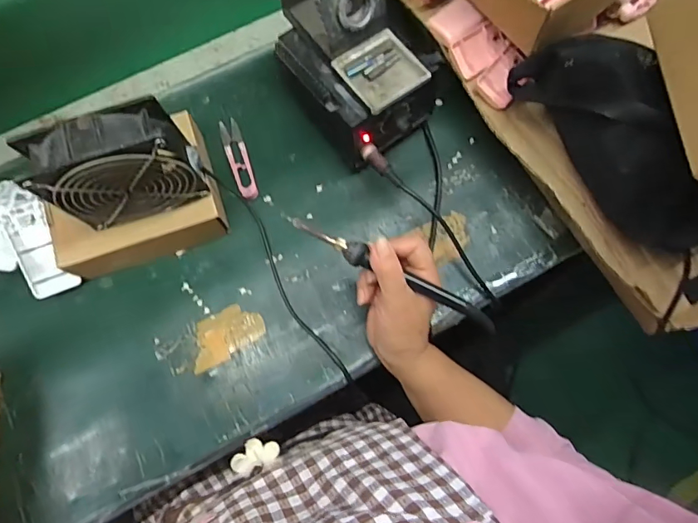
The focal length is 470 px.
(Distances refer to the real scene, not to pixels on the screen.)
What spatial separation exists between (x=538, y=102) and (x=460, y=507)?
0.450 metres

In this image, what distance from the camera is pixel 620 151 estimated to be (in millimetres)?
454

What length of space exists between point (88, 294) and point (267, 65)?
331 mm

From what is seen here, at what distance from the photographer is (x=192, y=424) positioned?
0.473 m

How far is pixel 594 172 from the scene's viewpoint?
0.507 m

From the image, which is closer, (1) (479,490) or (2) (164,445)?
(1) (479,490)

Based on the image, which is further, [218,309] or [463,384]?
[218,309]

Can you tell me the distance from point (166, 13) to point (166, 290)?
1.391 ft

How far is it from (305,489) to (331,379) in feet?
0.485

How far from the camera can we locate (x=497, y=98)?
21.76 inches

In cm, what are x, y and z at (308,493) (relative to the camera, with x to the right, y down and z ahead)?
(-2.9, 16.5, 33.6)

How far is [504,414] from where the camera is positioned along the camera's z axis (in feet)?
1.481

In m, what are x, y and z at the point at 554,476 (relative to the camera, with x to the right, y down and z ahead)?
(0.129, 0.135, 0.297)

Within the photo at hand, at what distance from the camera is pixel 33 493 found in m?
0.454

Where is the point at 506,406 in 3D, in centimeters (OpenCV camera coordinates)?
(15.3, 14.1, 46.0)

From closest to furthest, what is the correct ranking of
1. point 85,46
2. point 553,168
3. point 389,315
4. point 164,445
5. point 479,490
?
point 479,490 < point 389,315 < point 164,445 < point 553,168 < point 85,46

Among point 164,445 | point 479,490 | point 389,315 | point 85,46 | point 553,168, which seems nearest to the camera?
point 479,490

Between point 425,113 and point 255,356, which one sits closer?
point 255,356

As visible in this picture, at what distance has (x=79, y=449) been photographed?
464 millimetres

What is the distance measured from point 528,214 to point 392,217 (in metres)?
0.152

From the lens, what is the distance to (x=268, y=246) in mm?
516

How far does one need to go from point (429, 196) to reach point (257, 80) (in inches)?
9.82

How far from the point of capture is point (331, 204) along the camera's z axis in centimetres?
53.2
